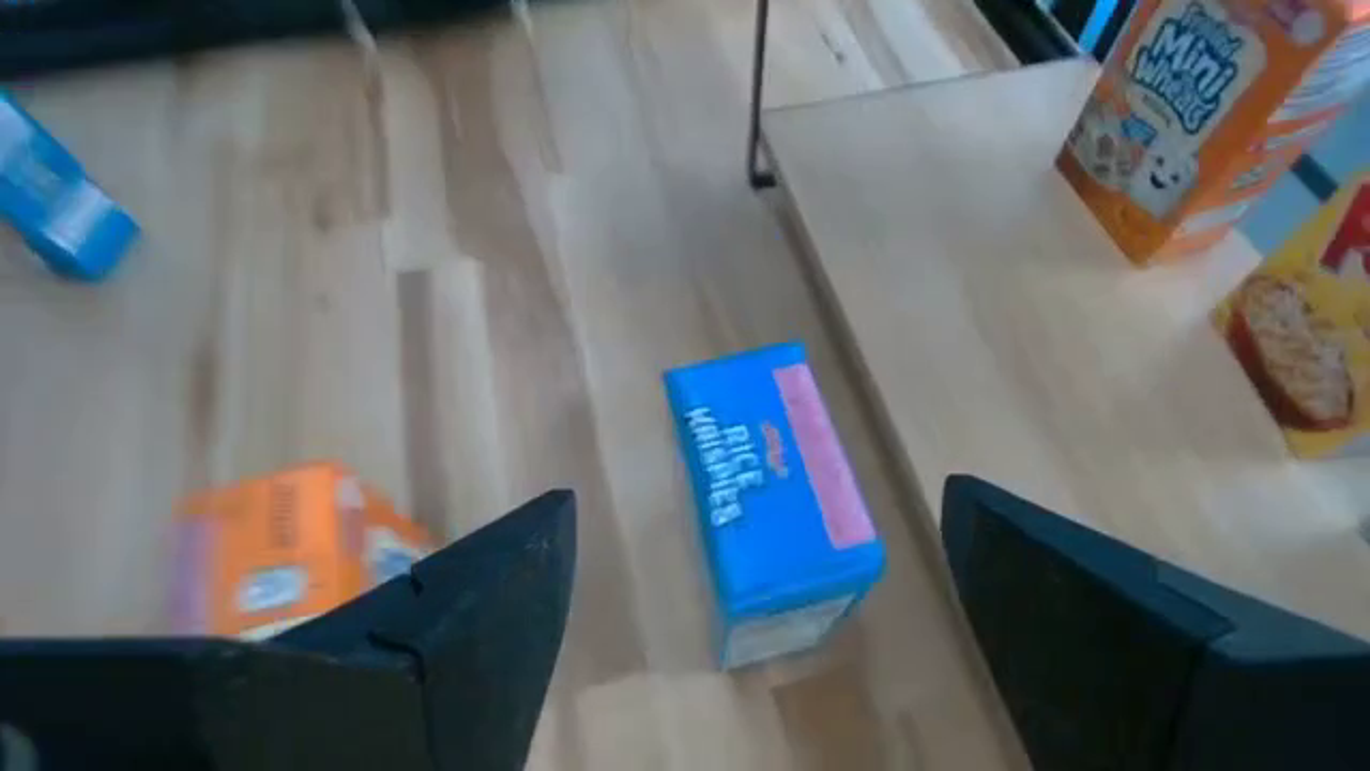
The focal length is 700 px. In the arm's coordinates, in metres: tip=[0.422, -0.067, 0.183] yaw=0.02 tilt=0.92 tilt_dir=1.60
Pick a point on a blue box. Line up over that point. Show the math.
Blue box: pixel (73, 225)
Spot straight below the gripper: (742, 622)
Offset right in the image ≈ -0.334 m
Offset up in the image ≈ 0.217 m
Image right, in the arm's axes = (cos(yaw), sin(yaw)) = (cos(0.02), sin(0.02)) = (1.000, 0.020)
Image up, in the arm's axes = (-sin(yaw), cos(yaw)) = (-0.020, 1.000)
Move = offset right · image right + offset up · image up = -0.334 · (1.000, 0.020) + 0.217 · (-0.020, 1.000) = (-0.338, 0.210) m
New position = tip + move = (0.422, -0.067) + (-0.338, 0.210) = (0.084, 0.143) m
Length of the move = √((-0.338)² + 0.210²) = 0.398 m
Lined up before the move (within 0.02 m)? 0.398 ≥ 0.02, so no
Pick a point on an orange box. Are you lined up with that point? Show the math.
Orange box: pixel (1234, 73)
Spot straight below the gripper: (742, 622)
Offset right in the image ≈ 0.182 m
Offset up in the image ≈ 0.182 m
Image right, in the arm's axes = (cos(yaw), sin(yaw)) = (cos(0.02), sin(0.02)) = (1.000, 0.020)
Image up, in the arm's axes = (-sin(yaw), cos(yaw)) = (-0.020, 1.000)
Move = offset right · image right + offset up · image up = 0.182 · (1.000, 0.020) + 0.182 · (-0.020, 1.000) = (0.178, 0.186) m
New position = tip + move = (0.422, -0.067) + (0.178, 0.186) = (0.600, 0.119) m
Length of the move = √(0.178² + 0.186²) = 0.257 m
Lined up (within 0.02 m)? 0.257 ≥ 0.02, so no
